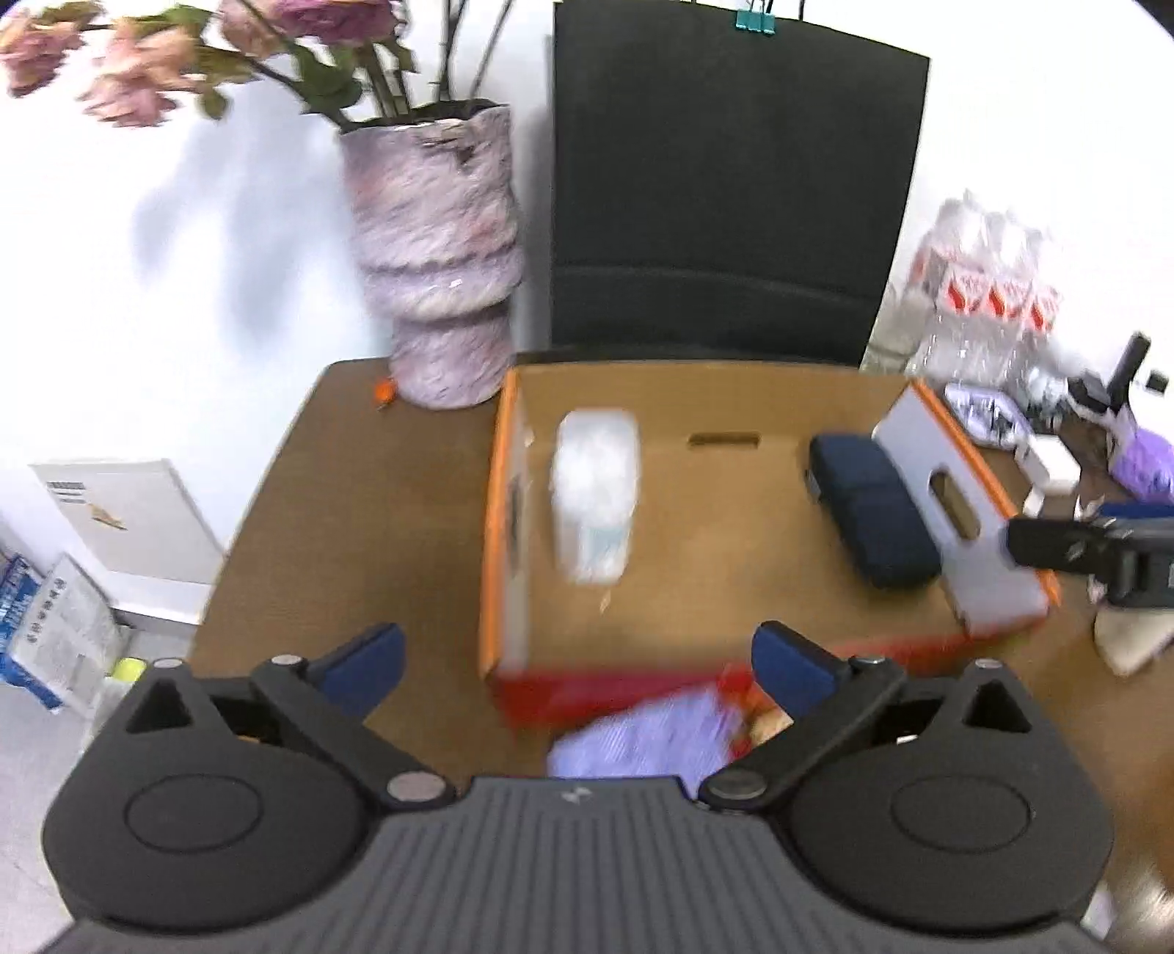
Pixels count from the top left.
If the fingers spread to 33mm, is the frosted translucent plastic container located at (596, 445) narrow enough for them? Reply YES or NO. NO
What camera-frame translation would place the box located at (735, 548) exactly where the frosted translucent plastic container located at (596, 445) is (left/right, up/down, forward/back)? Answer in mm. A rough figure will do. left 93mm, up 62mm and back 54mm
